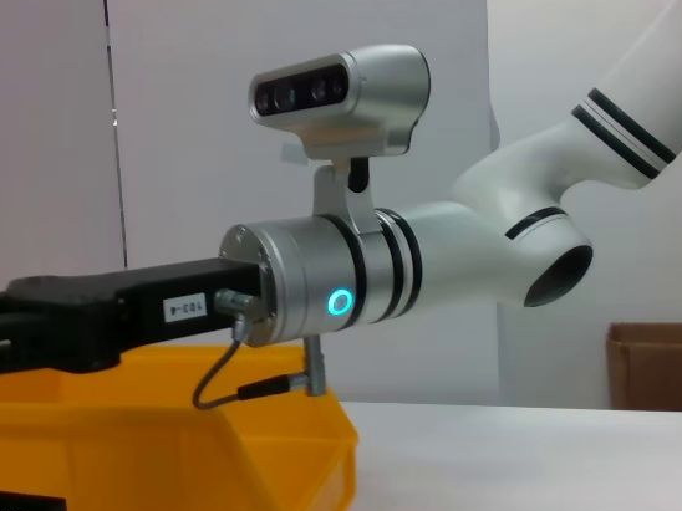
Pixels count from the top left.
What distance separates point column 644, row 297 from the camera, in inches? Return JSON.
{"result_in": 103.0}
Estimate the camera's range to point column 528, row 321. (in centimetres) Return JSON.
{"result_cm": 271.3}
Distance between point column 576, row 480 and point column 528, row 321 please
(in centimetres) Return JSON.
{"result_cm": 221.8}
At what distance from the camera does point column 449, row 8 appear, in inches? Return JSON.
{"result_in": 29.2}
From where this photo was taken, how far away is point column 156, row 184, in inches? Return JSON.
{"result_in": 32.2}
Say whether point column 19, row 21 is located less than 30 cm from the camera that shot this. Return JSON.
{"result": false}
